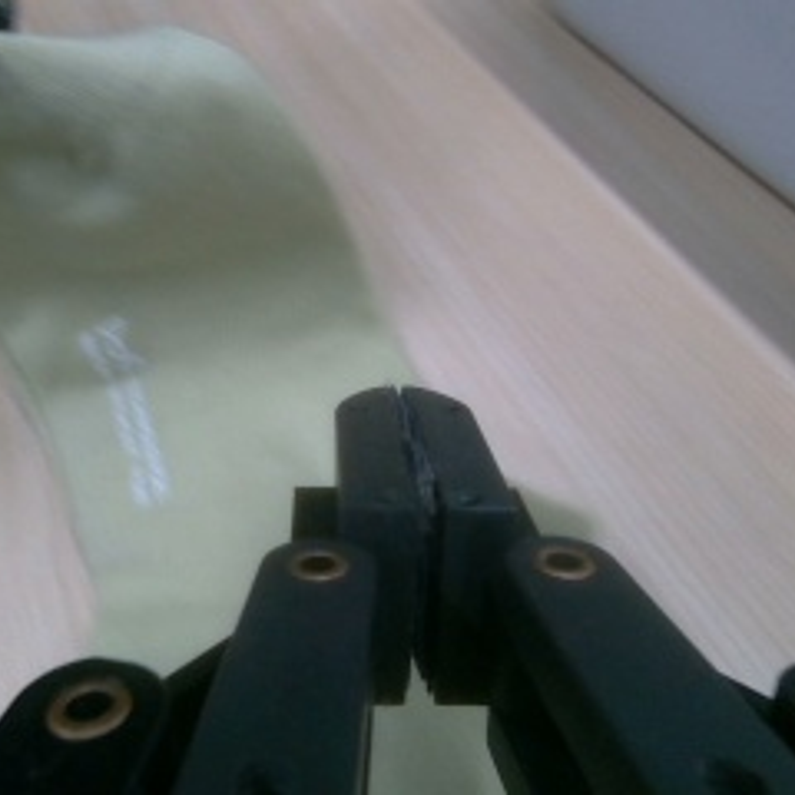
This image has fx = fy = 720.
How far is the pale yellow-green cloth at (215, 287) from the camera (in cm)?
17.3
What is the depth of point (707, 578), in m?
0.134
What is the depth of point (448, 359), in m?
0.164
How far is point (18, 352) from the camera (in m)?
0.172
